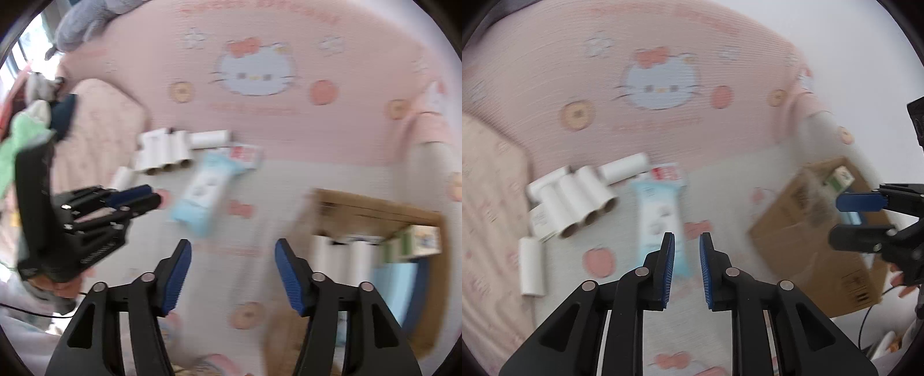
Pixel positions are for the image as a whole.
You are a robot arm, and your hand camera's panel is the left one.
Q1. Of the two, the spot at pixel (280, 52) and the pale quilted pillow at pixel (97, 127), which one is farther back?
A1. pale quilted pillow at pixel (97, 127)

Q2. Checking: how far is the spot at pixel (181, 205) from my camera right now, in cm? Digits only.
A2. 37.5

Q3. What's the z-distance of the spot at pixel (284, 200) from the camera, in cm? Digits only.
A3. 39.7

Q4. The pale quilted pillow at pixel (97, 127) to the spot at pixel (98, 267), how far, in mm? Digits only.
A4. 388

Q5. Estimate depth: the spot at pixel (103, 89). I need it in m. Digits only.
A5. 0.369

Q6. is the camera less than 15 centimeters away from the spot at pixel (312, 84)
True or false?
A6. False.

